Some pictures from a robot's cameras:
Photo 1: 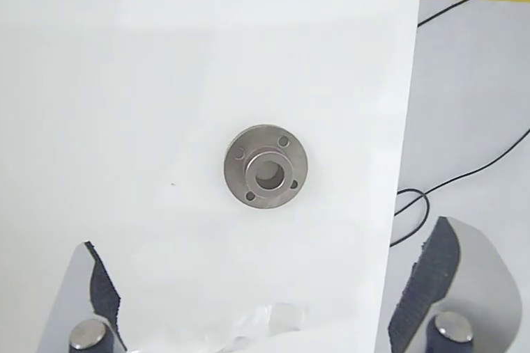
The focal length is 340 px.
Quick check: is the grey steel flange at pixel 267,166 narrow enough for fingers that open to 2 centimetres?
no

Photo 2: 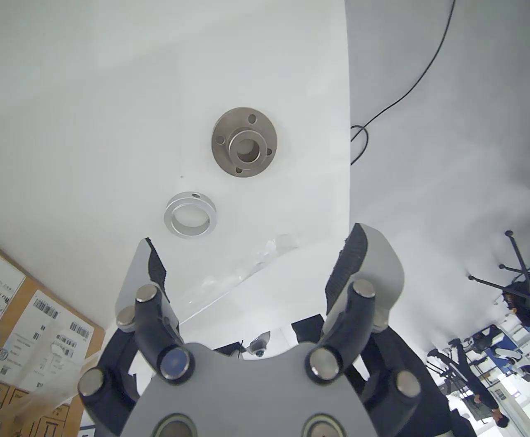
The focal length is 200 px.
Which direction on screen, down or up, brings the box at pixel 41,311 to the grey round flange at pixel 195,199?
up

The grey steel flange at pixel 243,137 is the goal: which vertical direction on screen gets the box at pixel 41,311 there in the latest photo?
up

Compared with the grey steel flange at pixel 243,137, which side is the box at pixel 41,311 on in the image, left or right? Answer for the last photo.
left

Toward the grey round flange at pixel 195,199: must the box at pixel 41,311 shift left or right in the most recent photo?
right

